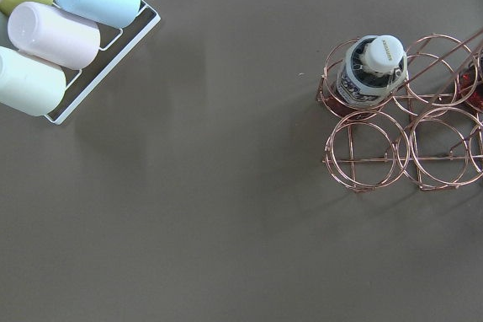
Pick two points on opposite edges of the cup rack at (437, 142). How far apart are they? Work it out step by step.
Actual size ≈ 22.0 cm
Opposite edges: (419, 39), (423, 190)
Apparent size = √((423 − 419)² + (190 − 39)²) = 151 px
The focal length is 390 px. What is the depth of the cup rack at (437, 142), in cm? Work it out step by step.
Depth = focal length × actual size / apparent size = 390 × 22.0 / 151 = 56.8 cm
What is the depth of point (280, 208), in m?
0.535
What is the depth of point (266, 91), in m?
0.575
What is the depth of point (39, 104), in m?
0.490
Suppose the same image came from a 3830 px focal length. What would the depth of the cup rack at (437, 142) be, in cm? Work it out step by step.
Depth = focal length × actual size / apparent size = 3830 × 22.0 / 151 = 558.0 cm
